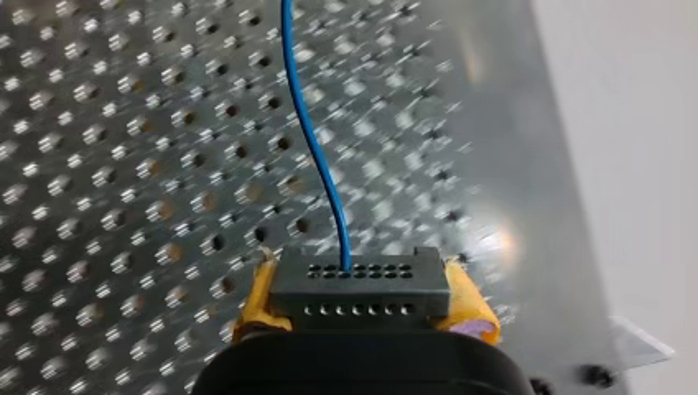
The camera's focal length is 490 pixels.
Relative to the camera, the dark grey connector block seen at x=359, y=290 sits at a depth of 11 cm.
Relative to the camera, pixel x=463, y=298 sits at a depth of 12 cm.
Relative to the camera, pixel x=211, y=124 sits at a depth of 23 cm.
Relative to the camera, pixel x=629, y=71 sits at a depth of 24 cm.
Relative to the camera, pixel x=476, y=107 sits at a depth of 23 cm.
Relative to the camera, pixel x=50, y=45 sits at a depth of 23 cm.
